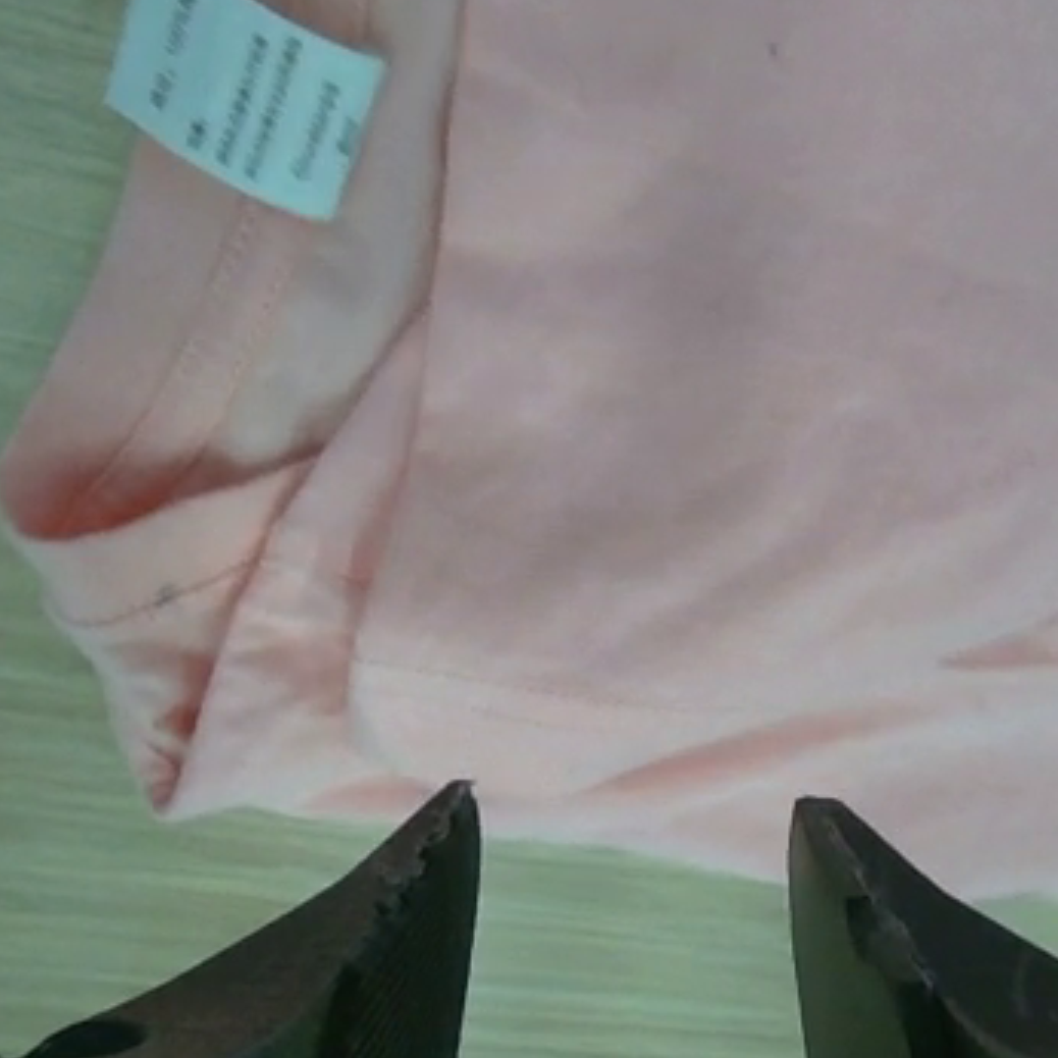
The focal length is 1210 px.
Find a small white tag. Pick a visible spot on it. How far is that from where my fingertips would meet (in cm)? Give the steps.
Where the fingertips would meet: pixel (642, 808), depth ≈ 14.9 cm
Small white tag: pixel (261, 102), depth ≈ 16.7 cm
Ahead = object depth - fingertip depth = 16.7 - 14.9 = 1.8 cm
Right of the fingertips ≈ -5.4 cm
Down from the fingertips ≈ -9.7 cm
Total distance = √(ahead² + right² + down²) = √(1.8² + (-5.4)² + (-9.7)²) = 11.2 cm
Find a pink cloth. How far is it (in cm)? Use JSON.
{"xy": [1022, 392], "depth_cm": 21.9}
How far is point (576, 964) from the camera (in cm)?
29.8
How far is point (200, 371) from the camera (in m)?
0.199
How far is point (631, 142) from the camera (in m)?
0.185
